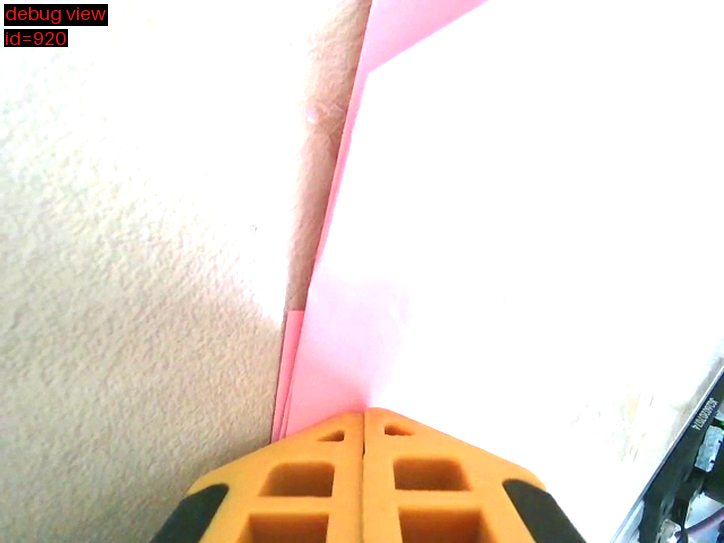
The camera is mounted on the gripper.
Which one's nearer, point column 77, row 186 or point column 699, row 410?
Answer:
point column 77, row 186
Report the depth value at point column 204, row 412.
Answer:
0.071m
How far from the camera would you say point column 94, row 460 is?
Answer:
0.061m
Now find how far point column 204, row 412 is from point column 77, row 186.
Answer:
0.039m
